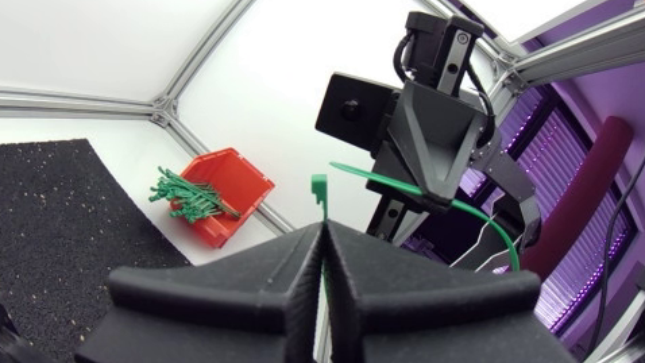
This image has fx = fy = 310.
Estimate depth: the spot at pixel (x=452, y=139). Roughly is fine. 16 cm
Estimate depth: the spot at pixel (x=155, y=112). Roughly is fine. 76 cm
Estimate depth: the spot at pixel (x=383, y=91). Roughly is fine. 20 cm
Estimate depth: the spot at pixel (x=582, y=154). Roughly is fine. 218 cm
